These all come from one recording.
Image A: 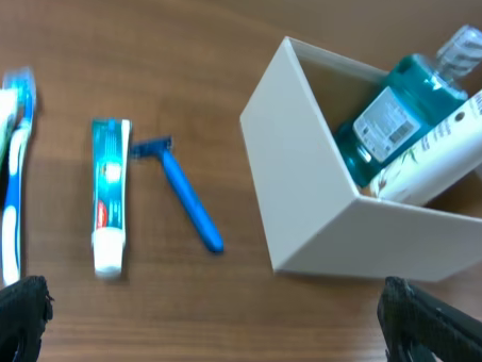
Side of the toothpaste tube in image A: left.
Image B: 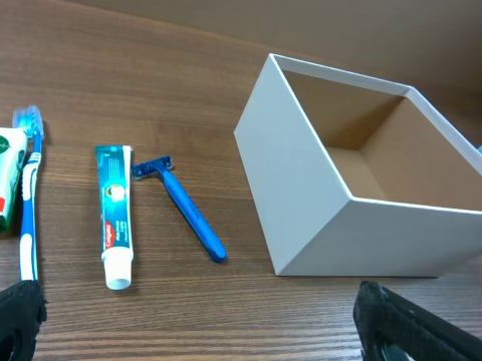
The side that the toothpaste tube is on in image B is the left.
